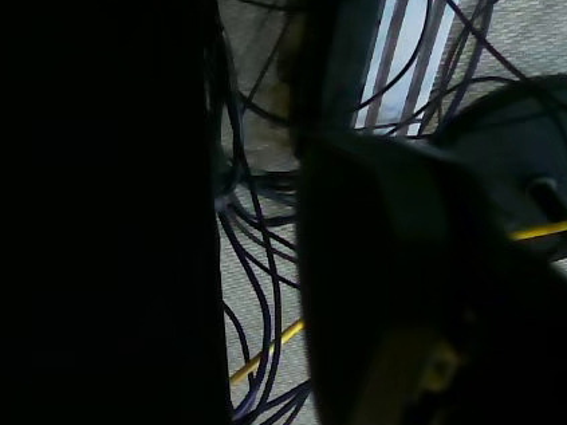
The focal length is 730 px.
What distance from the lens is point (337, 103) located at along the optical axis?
627 mm

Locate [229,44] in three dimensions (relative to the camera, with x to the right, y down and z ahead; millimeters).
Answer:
(-50, -148, 651)

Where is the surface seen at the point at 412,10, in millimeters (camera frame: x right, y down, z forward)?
(94, -156, 598)

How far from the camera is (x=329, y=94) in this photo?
24.40 inches

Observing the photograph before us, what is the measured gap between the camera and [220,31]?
0.627 m

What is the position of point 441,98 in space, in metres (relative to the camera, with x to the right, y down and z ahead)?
(0.132, -0.100, 0.683)

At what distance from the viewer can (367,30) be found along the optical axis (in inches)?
23.30

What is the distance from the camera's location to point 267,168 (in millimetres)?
733

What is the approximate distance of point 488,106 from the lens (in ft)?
2.327

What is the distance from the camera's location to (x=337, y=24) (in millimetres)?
585

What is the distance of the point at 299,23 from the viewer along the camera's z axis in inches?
25.35

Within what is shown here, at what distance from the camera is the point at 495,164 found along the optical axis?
729mm
